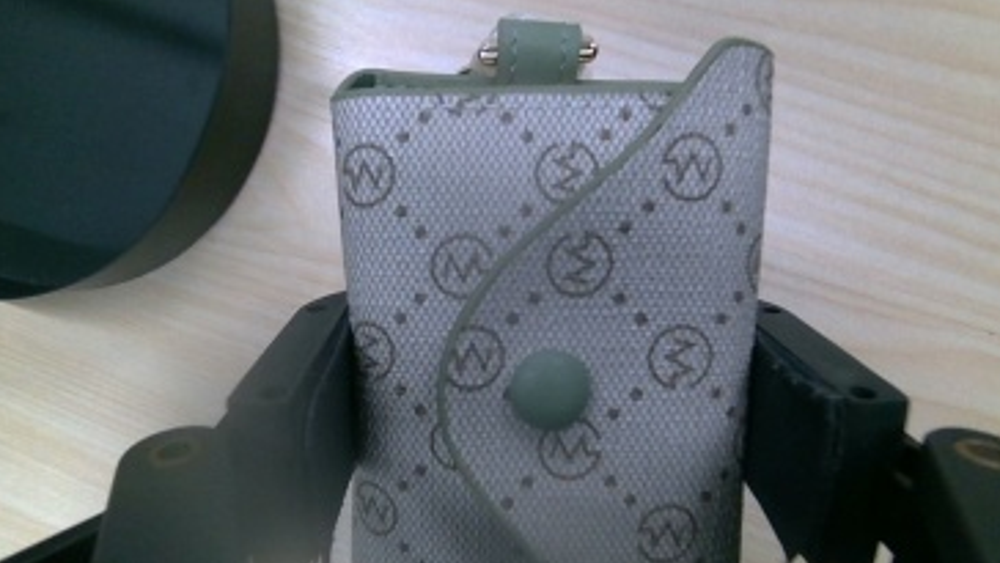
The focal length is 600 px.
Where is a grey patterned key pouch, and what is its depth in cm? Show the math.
Location: (550, 196)
Edges: (353, 322), (754, 322)
Apparent size = 754 - 353 = 401 px
Actual size ~ 5.3 cm
Depth = focal length * actual size / apparent size = 600 * 5.3 / 401 = 7.9 cm
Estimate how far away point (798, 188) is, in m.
0.171
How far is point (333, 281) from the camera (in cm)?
18.6
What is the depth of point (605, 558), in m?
0.081
